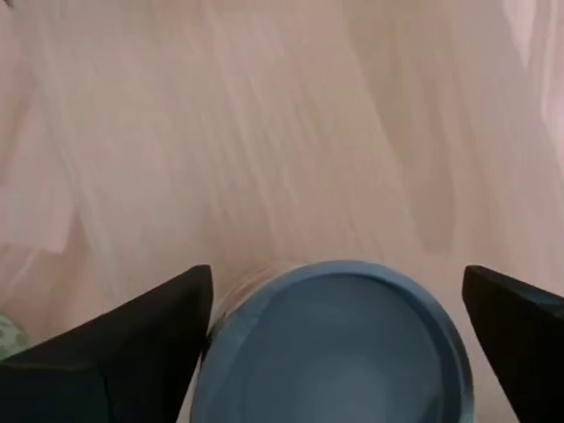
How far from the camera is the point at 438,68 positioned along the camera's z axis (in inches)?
6.31

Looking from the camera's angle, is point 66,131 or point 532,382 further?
point 66,131

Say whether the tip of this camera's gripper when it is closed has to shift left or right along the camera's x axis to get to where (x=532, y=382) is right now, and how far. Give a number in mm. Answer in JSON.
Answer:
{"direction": "right", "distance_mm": 35}

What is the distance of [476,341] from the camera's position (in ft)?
0.493

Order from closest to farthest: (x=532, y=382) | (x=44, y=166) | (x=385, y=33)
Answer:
1. (x=532, y=382)
2. (x=385, y=33)
3. (x=44, y=166)

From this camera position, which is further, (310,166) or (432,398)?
(310,166)

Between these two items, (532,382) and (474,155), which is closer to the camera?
(532,382)

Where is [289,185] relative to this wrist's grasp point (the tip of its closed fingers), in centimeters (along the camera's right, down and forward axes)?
(-1.5, -2.9, 3.6)

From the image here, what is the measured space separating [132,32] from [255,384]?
125 millimetres

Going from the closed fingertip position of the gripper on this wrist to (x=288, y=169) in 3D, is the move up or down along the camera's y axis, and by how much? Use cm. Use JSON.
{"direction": "up", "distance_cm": 3.5}

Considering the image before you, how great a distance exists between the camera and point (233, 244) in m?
0.138

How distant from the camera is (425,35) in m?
0.161

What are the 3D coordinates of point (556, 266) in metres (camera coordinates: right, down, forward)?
(0.123, 0.025, 0.162)

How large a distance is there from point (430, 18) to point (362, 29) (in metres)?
0.033

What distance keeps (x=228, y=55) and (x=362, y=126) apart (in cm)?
5.8

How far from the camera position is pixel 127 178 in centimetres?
13.4

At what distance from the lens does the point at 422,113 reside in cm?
15.7

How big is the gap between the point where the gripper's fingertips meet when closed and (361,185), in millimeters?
52

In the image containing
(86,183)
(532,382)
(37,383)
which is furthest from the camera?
(86,183)

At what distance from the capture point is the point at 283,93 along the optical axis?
0.147m

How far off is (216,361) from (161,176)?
7.6cm

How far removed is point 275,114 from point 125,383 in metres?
0.106

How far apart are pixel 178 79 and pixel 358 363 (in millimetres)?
113

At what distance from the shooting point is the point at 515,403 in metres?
0.083

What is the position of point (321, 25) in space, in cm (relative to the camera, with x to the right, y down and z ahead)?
(1.6, -7.5, 15.3)

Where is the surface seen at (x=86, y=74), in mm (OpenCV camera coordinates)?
(-67, -47, 135)

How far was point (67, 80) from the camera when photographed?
0.440ft
